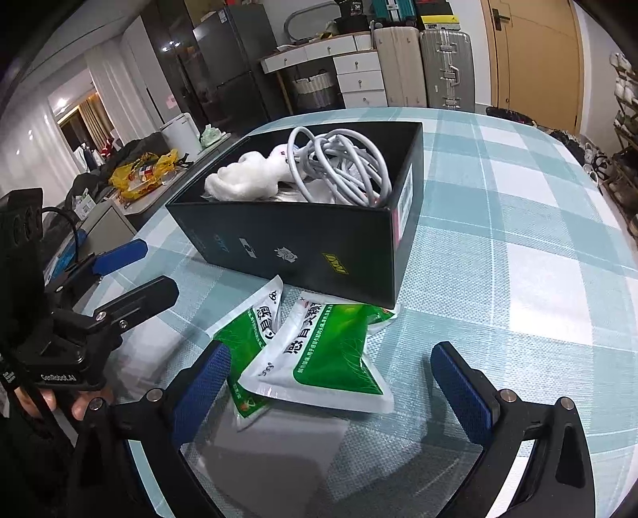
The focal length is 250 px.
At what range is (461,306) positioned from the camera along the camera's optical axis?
0.14 meters

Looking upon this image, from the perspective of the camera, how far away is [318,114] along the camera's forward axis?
471 millimetres

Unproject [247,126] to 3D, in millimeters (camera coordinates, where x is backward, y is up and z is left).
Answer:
(-2020, 1509, 842)

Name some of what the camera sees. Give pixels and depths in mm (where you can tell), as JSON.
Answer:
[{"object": "coiled white cable", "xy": [339, 163]}, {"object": "open black box", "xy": [310, 239], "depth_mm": 122}, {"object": "white plush toy", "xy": [247, 178], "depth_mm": 142}]

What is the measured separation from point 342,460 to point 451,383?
0.217ft

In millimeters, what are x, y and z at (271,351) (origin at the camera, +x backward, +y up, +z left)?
(-119, -39, 30)

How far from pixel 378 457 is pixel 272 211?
13.3 cm

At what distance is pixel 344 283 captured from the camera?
0.14m

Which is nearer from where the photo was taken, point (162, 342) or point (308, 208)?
point (308, 208)

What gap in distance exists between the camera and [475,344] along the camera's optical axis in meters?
0.12

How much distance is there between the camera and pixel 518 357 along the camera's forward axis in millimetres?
105

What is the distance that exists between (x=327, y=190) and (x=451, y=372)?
123mm

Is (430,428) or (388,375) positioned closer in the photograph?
(430,428)

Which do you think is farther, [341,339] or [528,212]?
[528,212]

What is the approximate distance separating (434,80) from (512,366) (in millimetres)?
1810

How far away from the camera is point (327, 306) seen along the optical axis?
0.467 ft

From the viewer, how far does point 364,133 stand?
0.562 feet

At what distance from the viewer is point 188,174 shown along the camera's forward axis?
80.3 centimetres
